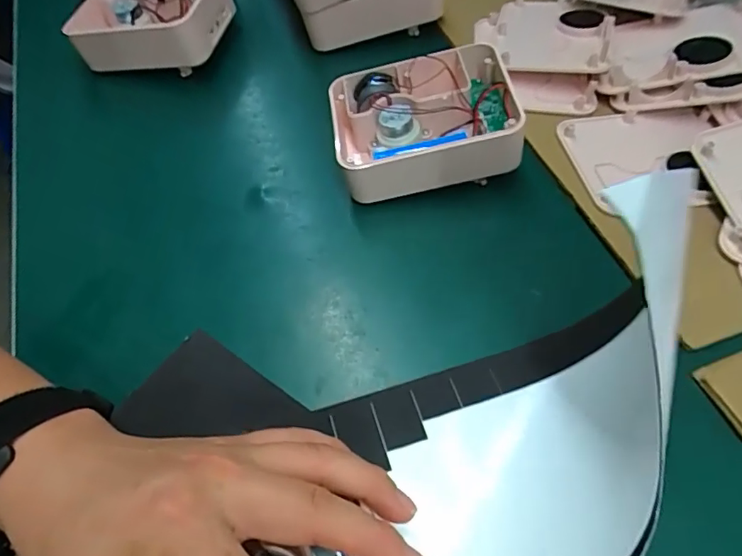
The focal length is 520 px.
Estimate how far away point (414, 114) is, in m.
0.350
